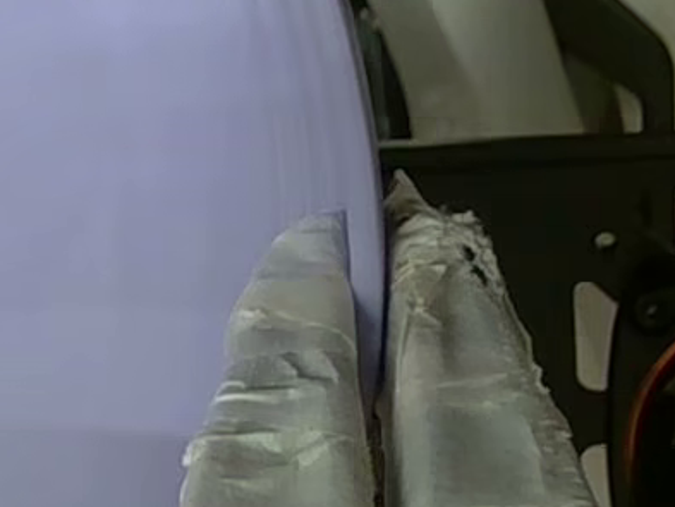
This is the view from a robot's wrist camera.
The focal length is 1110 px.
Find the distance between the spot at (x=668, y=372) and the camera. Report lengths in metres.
About 0.276 m from the camera.

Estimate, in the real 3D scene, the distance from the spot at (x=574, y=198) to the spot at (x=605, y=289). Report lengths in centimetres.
I get 2.6 cm.

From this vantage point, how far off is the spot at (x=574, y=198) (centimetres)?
Depth: 29.1 cm.

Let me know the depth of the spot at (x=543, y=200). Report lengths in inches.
Estimated at 11.5 in.

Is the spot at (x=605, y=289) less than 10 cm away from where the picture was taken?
No.

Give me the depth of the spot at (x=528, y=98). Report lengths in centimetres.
I'd say 59.7 cm.

